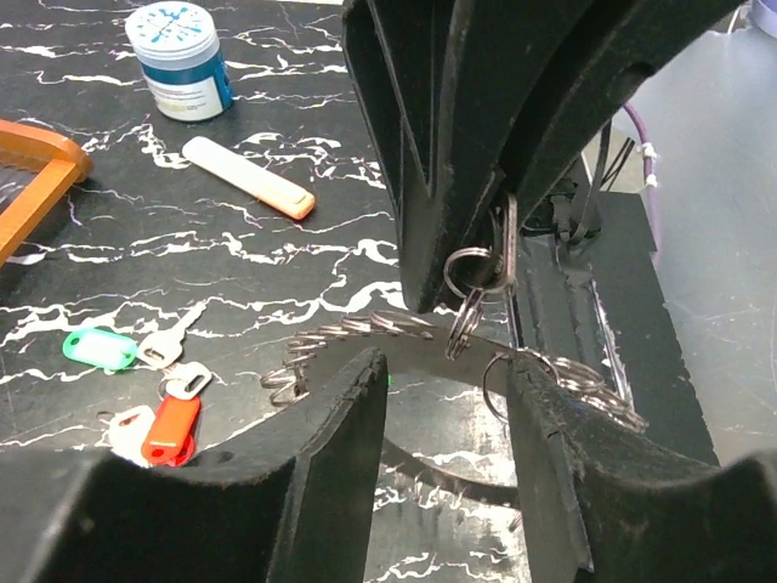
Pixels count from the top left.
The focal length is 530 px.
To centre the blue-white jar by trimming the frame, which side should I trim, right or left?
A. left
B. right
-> B
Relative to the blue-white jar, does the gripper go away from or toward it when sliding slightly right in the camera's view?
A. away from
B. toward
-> A
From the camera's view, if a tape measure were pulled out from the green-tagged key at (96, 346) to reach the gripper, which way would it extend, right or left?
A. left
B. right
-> B
